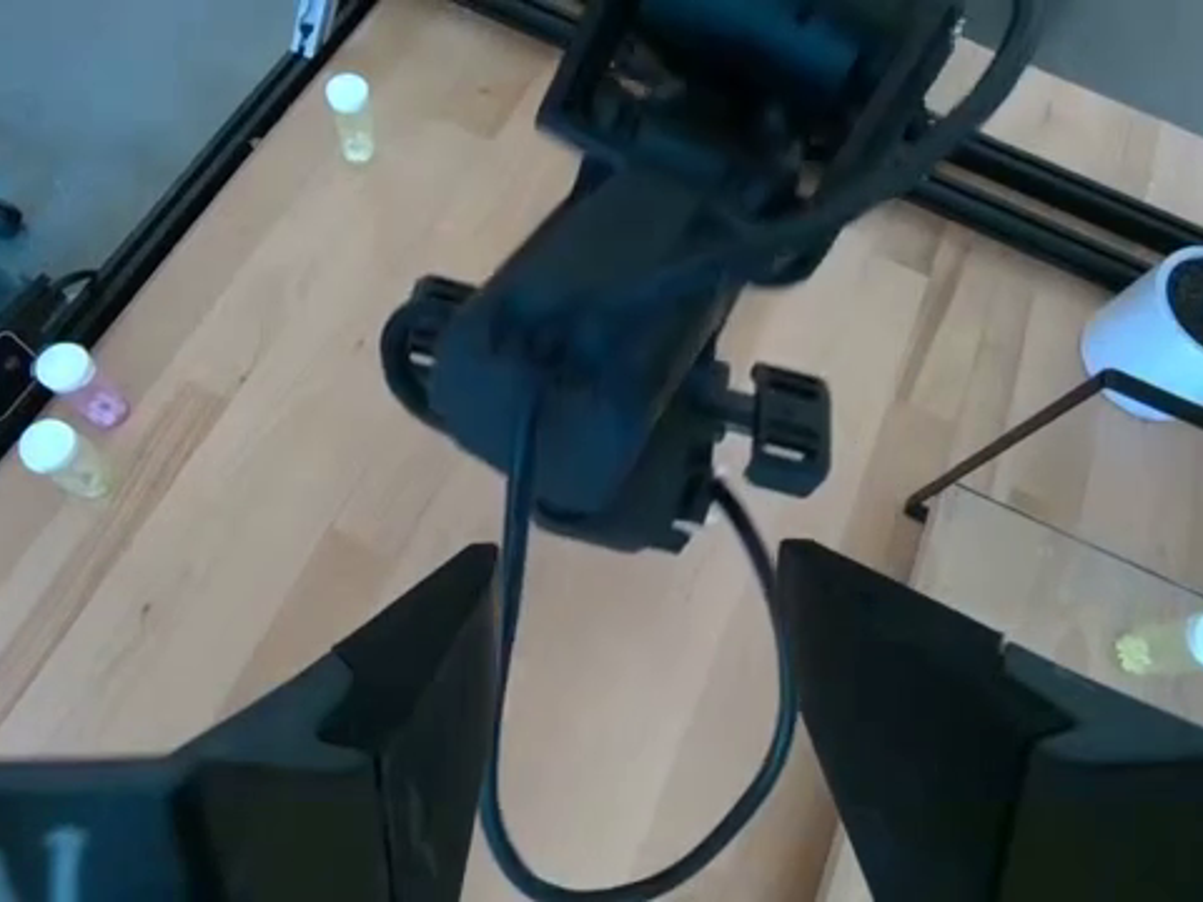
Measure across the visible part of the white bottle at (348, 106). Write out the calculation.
Real span ≈ 6.3 cm
Edge pixels: (344, 73), (356, 162)
Span in pixels = √((356 - 344)² + (162 - 73)²) = 90 px
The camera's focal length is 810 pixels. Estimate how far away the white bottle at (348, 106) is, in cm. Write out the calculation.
Depth = focal length · real span / span in pixels = 810 · 6.3 / 90 = 56.7 cm
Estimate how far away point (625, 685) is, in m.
0.457
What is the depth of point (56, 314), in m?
0.488
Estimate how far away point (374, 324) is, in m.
0.530
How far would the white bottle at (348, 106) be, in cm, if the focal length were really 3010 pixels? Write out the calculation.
Depth = focal length · real span / span in pixels = 3010 · 6.3 / 90 = 210.7 cm
